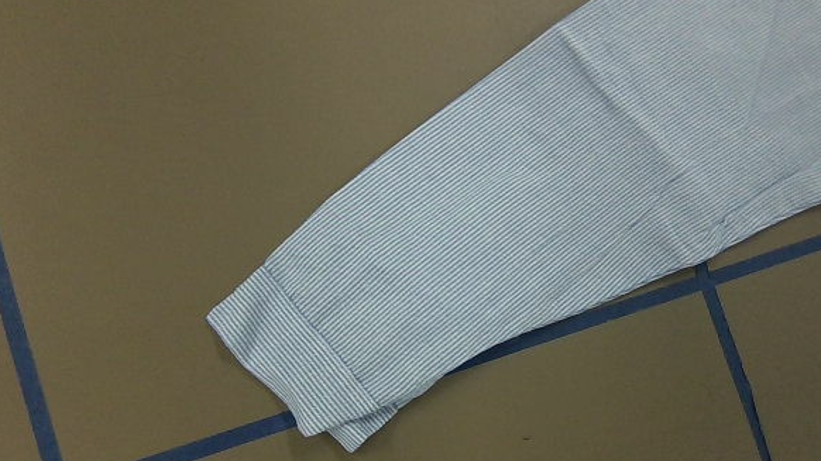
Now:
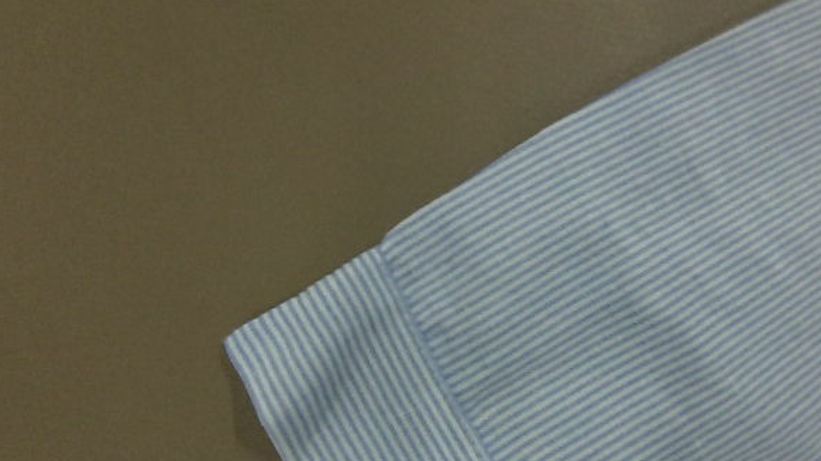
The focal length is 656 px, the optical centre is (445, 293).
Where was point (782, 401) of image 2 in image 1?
[458, 295]
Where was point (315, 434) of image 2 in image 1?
[251, 349]
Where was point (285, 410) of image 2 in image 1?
[237, 341]
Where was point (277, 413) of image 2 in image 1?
[234, 343]
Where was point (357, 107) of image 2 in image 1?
[243, 211]
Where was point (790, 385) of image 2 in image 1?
[462, 287]
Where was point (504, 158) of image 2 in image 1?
[310, 218]
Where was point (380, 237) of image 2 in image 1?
[263, 261]
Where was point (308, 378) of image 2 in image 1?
[244, 326]
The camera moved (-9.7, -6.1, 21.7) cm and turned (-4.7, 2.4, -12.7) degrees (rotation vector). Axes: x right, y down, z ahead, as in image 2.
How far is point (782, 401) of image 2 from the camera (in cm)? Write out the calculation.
In image 1: (458, 295)
Lens distortion: small
Without the rotation = (458, 295) rotated by (4.7, -2.4, 12.7) degrees = (436, 241)
Parallax in x = 436 - 782 = -346 px
Pixels from centre = 436 - 445 = -9 px
Depth = (focal length * move right - pixels from centre * move ahead) / parallax = (656 * (-9.7) - (-9) * 21.7) / (-346) = (-6363.2 - (-195.3)) / (-346) = -6167.9 / (-346) = 17.8 cm
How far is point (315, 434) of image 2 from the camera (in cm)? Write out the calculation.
In image 1: (251, 349)
Lens distortion: small
Without the rotation = (251, 349) rotated by (4.7, -2.4, 12.7) degrees = (219, 248)
Parallax in y = 248 - 434 = -186 px
Pixels from centre = 248 - 293 = -45 px
Depth = (focal length * move down - pixels from centre * move ahead) / parallax = (656 * (-6.1) - (-45) * 21.7) / (-186) = (-4001.6 - (-976.5)) / (-186) = -3025.1 / (-186) = 16.3 cm
